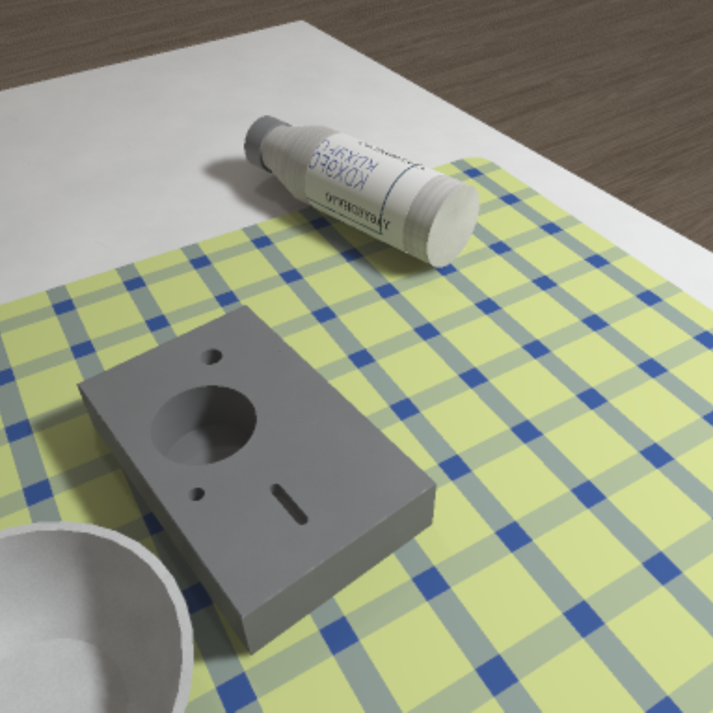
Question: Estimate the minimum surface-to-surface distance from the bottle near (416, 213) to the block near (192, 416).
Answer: 3.5 inches

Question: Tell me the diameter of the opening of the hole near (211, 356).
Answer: 0.4 inches

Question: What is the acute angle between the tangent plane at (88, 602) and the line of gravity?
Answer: 44 deg

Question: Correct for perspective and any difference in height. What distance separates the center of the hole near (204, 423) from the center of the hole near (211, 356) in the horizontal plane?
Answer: 1.4 inches

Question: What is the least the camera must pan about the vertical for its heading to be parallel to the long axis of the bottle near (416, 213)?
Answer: 47 deg

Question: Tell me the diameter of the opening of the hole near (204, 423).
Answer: 1.5 inches

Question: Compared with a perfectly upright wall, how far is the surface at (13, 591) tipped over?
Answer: 36 deg

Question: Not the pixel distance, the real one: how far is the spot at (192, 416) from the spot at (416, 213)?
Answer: 5.7 inches

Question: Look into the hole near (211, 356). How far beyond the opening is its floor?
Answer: 0.3 inches

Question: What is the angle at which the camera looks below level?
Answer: 44 deg

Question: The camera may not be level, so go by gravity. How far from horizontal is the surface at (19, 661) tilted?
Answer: 1 deg

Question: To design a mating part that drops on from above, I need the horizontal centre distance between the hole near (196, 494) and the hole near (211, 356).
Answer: 2.6 inches

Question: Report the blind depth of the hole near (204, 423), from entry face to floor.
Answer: 0.9 inches

